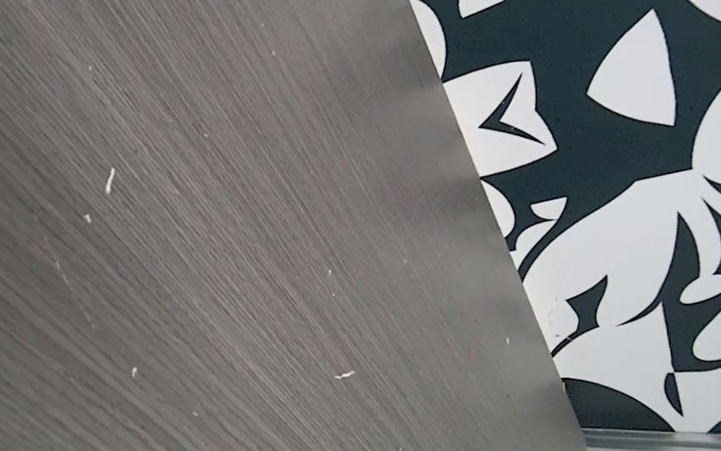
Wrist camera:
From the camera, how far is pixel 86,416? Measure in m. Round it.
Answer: around 0.17 metres
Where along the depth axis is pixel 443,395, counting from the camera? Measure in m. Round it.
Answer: around 0.47 metres
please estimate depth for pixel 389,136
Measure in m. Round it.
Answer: around 0.45 metres
